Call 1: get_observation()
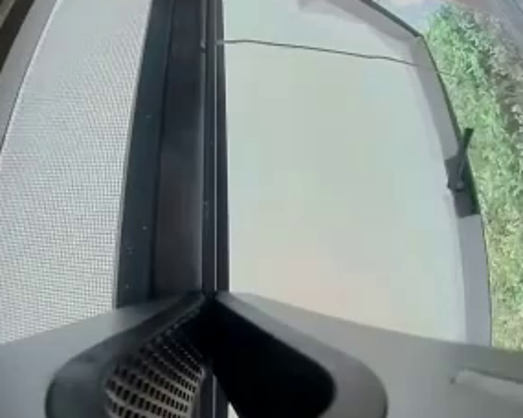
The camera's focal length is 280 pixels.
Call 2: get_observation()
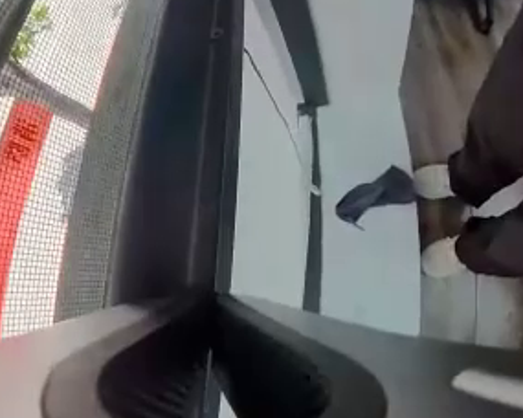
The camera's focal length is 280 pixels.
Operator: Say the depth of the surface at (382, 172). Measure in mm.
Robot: Around 873 millimetres
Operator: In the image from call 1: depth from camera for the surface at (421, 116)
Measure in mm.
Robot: Around 551 millimetres
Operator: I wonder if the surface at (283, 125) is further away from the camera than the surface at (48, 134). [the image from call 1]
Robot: Yes
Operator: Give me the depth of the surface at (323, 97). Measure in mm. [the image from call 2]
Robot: Around 926 millimetres
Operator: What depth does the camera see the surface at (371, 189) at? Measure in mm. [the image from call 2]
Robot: Around 861 millimetres
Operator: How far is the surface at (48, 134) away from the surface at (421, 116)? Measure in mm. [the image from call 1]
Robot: Around 658 millimetres
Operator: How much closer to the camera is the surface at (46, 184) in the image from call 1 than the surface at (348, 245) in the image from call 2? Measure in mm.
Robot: 684 millimetres
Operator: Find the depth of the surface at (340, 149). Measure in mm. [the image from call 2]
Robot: Around 928 millimetres
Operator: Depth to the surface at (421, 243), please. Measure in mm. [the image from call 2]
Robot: Around 869 millimetres
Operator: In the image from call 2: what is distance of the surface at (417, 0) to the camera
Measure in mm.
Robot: Around 944 millimetres
